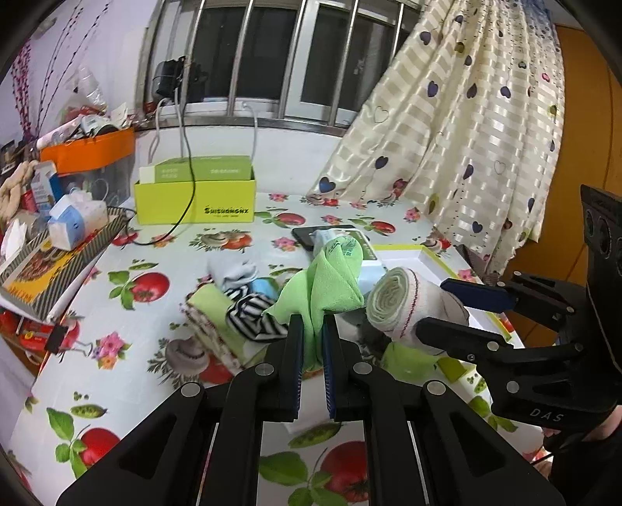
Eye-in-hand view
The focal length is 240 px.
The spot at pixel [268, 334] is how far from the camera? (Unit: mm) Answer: 205 mm
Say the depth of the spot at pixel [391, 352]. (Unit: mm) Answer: 228 mm
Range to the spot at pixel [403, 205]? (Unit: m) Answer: 0.625 m
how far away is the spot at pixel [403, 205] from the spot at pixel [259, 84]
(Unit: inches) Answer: 21.0 in
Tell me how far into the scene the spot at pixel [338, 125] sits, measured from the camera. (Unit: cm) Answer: 59.3 cm
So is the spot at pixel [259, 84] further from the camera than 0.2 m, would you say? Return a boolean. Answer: true
